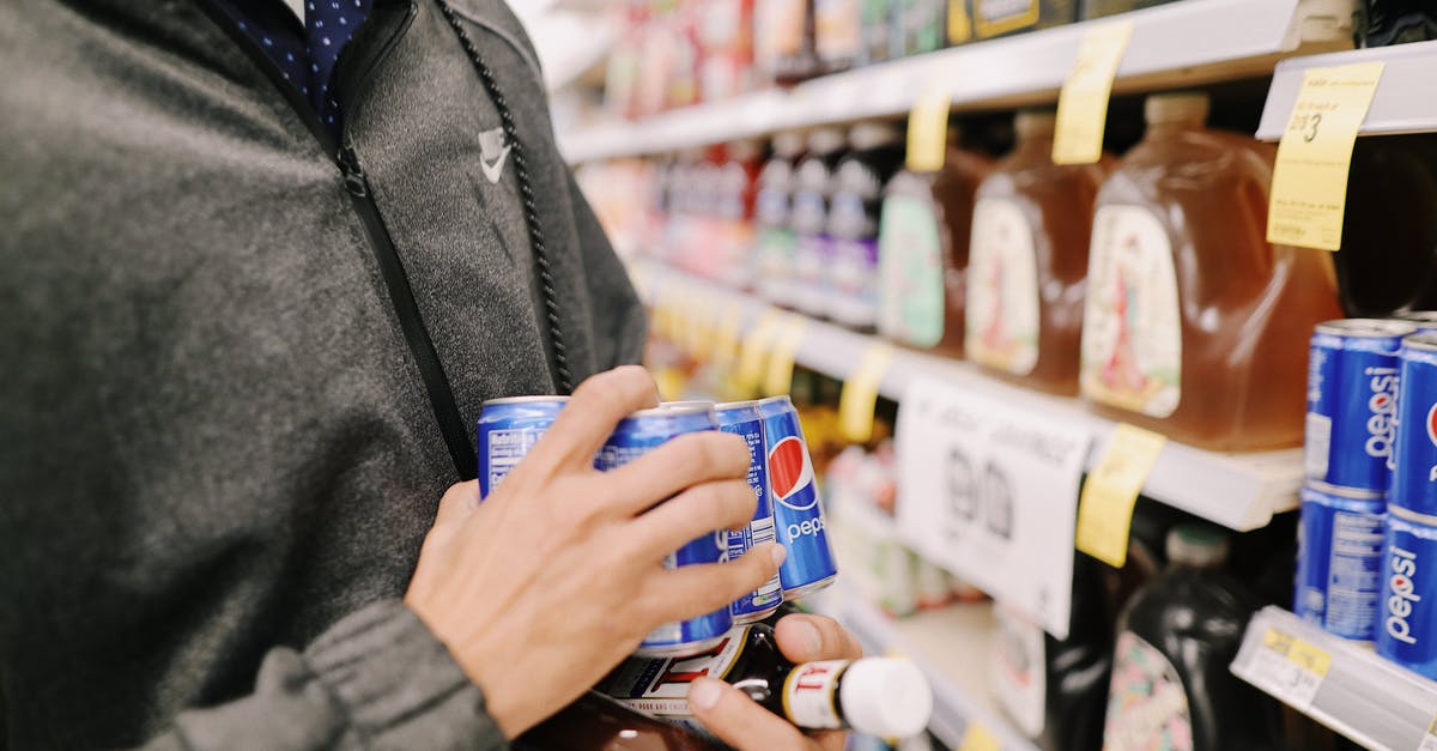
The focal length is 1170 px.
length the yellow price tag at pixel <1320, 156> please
9.9 cm
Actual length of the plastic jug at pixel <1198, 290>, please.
23.9 cm
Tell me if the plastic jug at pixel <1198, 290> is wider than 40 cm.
Nope
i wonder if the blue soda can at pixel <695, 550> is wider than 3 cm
Yep
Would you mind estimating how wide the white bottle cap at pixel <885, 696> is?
3.3 cm
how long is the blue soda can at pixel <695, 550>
10.4 cm
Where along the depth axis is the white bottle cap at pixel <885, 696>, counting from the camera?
48.4 cm
